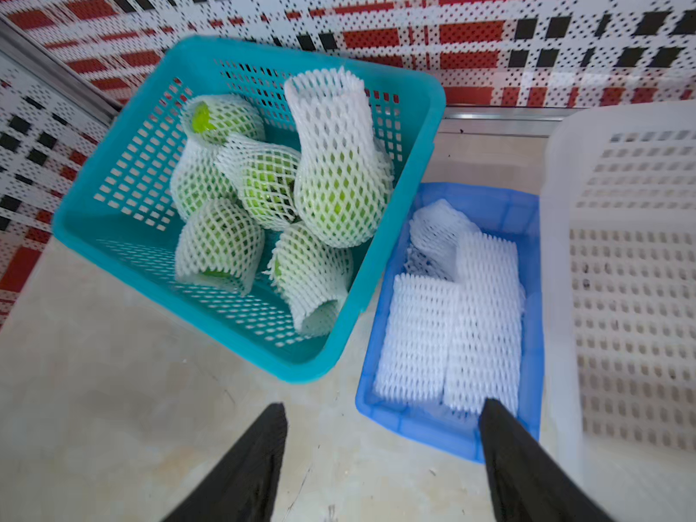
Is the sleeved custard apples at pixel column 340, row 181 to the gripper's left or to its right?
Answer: left
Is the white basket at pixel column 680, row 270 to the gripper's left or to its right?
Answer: right
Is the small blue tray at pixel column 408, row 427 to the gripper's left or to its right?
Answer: right
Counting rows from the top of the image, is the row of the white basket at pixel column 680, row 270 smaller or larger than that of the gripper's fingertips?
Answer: smaller
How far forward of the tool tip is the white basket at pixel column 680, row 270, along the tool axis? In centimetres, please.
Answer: roughly 17.0 cm
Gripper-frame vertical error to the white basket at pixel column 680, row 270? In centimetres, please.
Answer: down by 4.0 cm
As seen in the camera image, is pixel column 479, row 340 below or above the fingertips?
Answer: above
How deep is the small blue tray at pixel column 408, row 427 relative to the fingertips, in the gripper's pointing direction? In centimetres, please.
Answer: roughly 8.1 cm
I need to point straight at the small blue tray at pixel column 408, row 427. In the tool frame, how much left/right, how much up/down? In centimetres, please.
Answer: right by 2.2 cm / down by 11.8 cm
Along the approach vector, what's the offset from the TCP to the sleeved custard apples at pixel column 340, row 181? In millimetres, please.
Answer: roughly 150 mm
